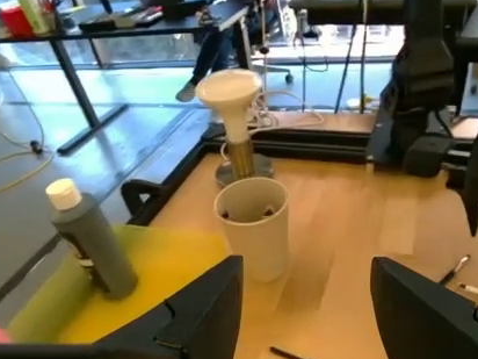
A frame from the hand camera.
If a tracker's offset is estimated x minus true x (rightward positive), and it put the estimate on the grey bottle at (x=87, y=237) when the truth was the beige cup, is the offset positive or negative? negative
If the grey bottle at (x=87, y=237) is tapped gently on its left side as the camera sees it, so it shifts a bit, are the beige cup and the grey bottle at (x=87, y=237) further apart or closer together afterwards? closer together
